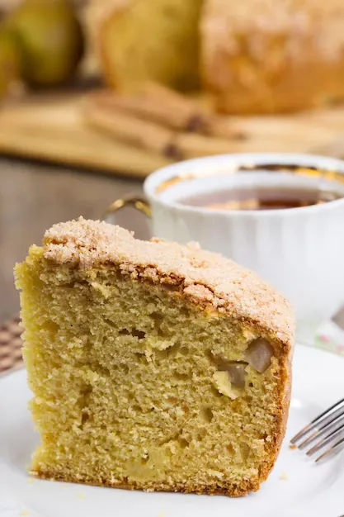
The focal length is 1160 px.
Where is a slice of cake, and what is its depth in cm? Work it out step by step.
Position in the image: (152, 362)
Opposite edges: (25, 260), (273, 463)
Size in pixels = sqrt((273 - 25)^2 + (463 - 260)^2) = 320 px
Actual size: about 10.9 cm
Depth = focal length * actual size / size in pixels = 1160 * 10.9 / 320 = 39.5 cm
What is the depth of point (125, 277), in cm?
38.4
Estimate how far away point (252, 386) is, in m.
0.388
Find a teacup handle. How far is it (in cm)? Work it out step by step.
Position in the image: (124, 202)
Opposite edges: (103, 213), (148, 203)
Size in pixels = sqrt((148 - 103)^2 + (213 - 203)^2) = 46 px
Actual size: about 2.0 cm
Depth = focal length * actual size / size in pixels = 1160 * 2.0 / 46 = 50.4 cm
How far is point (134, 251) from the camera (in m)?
0.388
